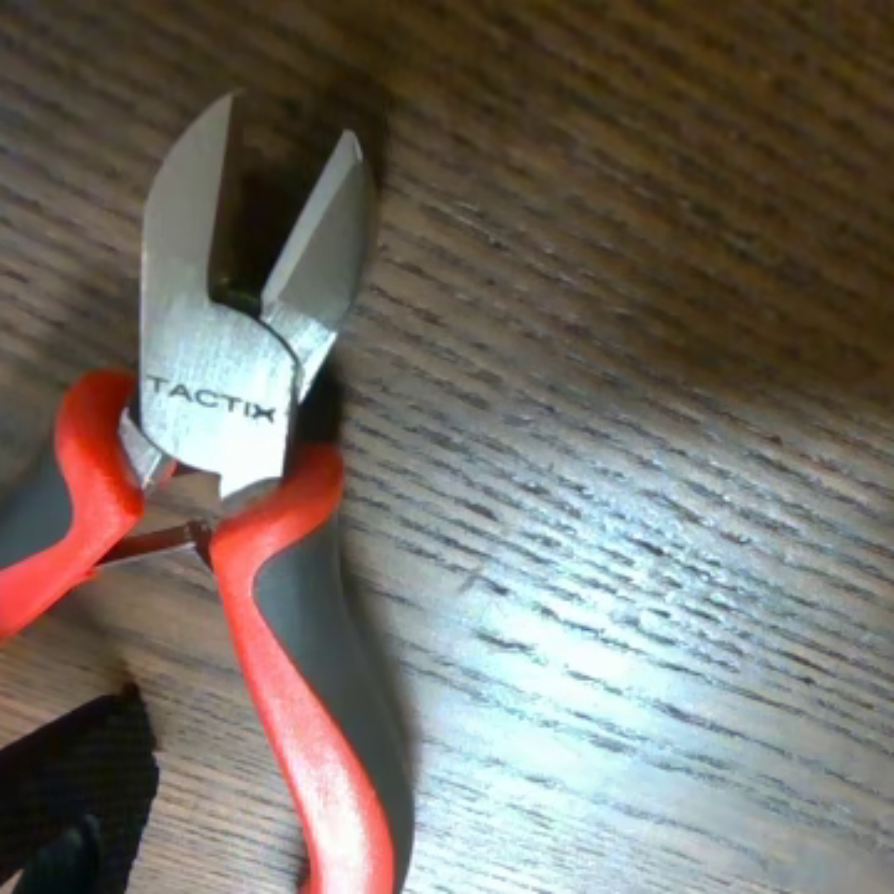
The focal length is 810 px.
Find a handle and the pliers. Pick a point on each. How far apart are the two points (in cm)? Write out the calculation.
Handle: at (329, 723), depth ~ 8.1 cm
Pliers: at (234, 348), depth ~ 6.3 cm
Offset across the image ~ 3.6 cm
Depth offset = 8.1 - 6.3 = 1.8 cm
Distance = sqrt(offset across the image**2 + depth offset**2) = sqrt(3.6**2 + 1.8**2) = 4.0 cm
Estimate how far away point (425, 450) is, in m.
0.079
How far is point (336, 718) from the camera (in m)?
0.081
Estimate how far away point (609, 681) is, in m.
0.093
